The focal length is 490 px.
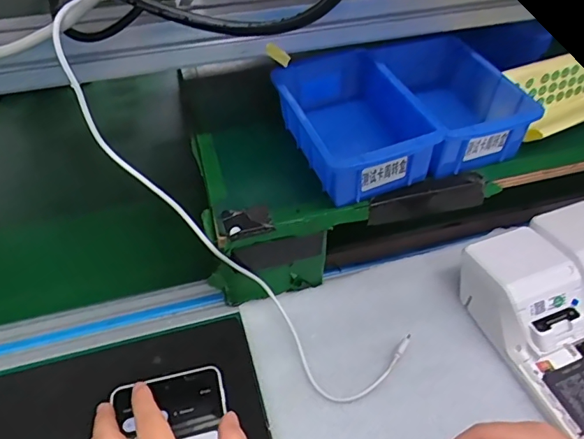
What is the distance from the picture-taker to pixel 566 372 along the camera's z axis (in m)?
0.398

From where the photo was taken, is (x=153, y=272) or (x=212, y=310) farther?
(x=153, y=272)

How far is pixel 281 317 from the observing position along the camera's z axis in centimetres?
43.0

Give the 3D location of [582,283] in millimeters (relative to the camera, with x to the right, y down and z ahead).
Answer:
(249, 55, 419)

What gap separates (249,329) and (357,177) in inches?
6.61

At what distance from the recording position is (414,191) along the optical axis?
41.2cm

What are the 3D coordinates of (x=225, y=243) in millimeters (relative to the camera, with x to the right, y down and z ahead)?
(-52, 19, 385)

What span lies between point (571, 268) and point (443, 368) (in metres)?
0.137

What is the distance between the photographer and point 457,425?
15.26 inches

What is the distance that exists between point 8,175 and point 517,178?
2.118 feet

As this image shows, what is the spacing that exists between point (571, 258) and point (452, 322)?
0.376 ft

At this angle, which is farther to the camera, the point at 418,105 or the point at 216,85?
the point at 216,85

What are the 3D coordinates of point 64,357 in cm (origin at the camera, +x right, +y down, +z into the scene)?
(-19.4, 11.8, 41.9)

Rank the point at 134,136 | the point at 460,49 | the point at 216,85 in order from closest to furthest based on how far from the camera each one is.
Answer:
the point at 460,49 → the point at 216,85 → the point at 134,136

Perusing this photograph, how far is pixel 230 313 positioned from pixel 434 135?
235mm

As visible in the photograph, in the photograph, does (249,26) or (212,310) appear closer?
(249,26)

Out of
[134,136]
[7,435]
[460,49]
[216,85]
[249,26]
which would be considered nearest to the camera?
[249,26]

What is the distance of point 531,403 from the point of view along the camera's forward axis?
390mm

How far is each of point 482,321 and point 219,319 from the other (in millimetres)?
234

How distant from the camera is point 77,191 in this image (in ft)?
2.214

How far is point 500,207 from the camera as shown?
1.868 feet

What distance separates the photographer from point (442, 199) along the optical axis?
0.427 meters

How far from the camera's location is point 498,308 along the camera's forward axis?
1.327 ft
